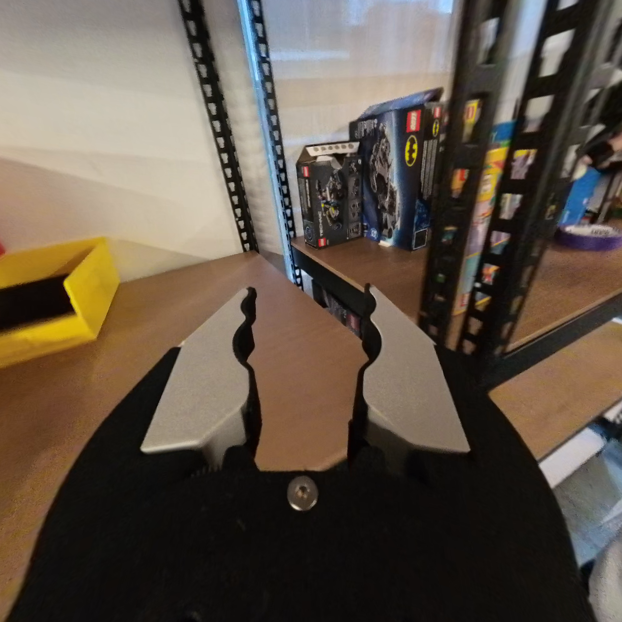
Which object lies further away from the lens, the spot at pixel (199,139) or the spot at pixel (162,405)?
the spot at pixel (199,139)
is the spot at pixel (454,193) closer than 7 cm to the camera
no
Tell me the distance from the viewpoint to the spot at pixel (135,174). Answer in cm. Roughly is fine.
~56 cm
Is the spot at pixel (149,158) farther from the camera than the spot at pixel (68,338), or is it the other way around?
the spot at pixel (149,158)
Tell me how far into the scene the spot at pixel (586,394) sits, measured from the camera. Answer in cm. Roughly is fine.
~81 cm
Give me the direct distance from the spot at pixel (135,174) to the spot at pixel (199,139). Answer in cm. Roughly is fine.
~16 cm
